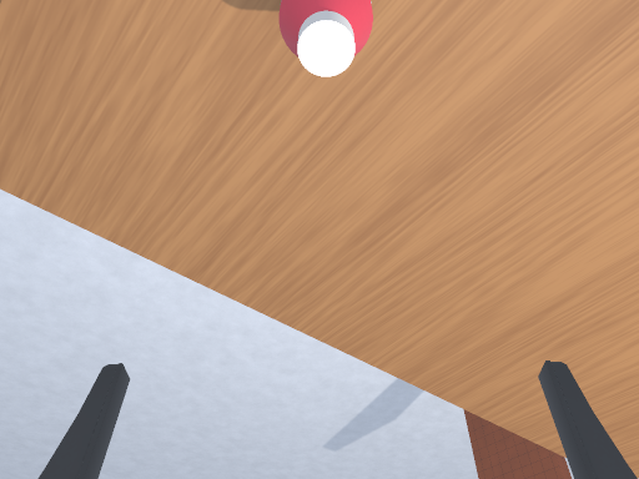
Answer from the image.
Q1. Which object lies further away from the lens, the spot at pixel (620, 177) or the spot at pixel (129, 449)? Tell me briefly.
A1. The spot at pixel (129, 449) is the more distant one.

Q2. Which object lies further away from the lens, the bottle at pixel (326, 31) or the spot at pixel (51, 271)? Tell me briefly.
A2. The spot at pixel (51, 271) is the more distant one.

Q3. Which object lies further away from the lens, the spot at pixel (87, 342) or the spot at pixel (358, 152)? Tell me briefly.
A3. The spot at pixel (87, 342) is the more distant one.

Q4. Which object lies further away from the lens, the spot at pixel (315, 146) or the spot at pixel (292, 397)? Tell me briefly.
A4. The spot at pixel (292, 397) is the more distant one.

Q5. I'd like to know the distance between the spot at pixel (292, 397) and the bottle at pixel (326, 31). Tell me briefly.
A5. It's about 1970 mm.

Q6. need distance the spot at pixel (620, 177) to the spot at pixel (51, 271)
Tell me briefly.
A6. Straight line: 1557 mm.

